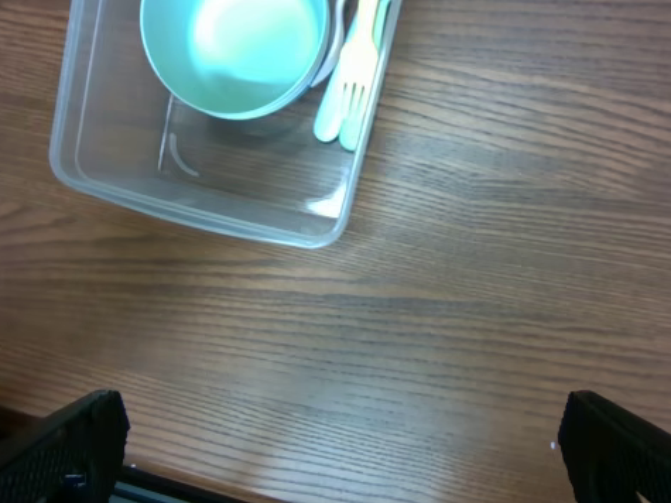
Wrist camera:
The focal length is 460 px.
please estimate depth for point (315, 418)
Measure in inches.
Maybe 14.3 in.
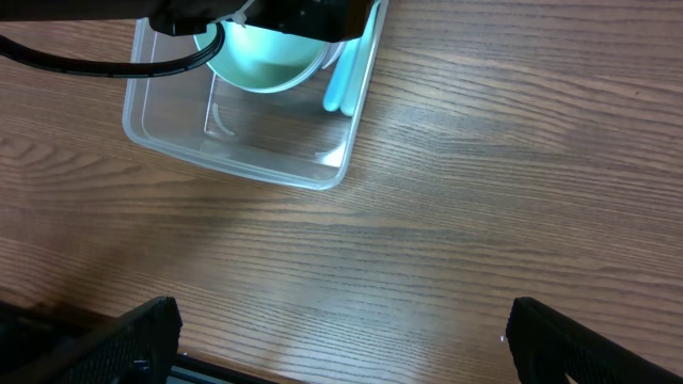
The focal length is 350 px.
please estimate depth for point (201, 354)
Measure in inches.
Maybe 15.4 in.
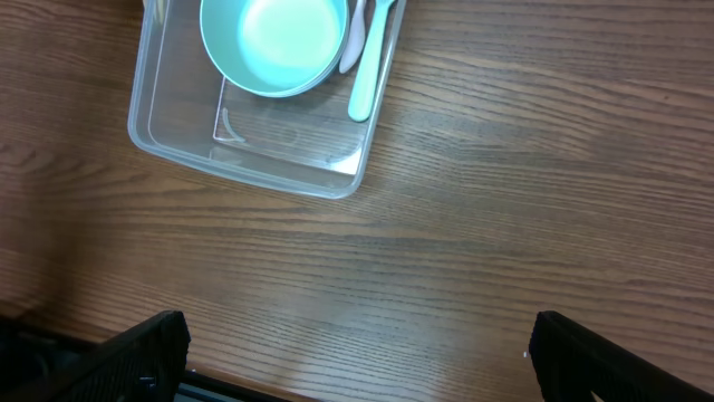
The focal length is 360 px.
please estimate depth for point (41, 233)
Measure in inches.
Maybe 16.2 in.
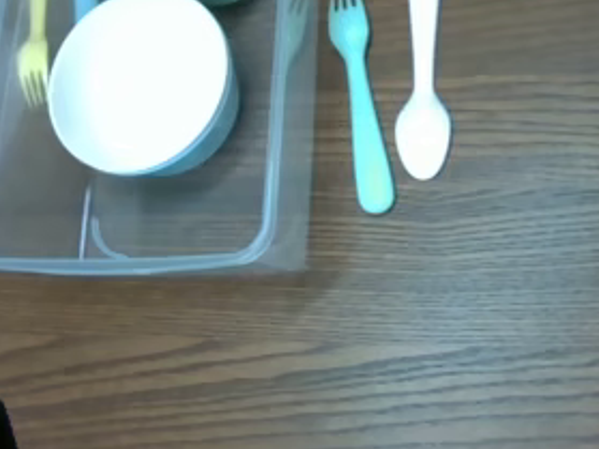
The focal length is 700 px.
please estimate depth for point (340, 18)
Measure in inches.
Maybe 17.6 in.
